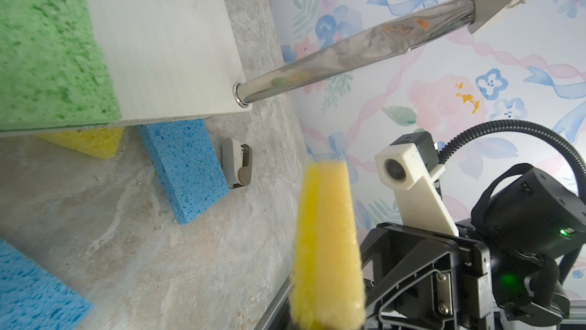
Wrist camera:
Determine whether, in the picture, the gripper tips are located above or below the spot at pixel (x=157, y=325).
Above
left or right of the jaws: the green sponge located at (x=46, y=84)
Left
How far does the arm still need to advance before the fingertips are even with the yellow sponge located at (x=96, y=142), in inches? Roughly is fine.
About 5 in
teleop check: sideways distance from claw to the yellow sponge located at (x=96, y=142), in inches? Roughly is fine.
Left: 7 in
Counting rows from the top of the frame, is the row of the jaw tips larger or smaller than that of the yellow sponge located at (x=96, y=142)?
Larger
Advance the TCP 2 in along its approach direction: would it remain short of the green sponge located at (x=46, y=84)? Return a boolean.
True
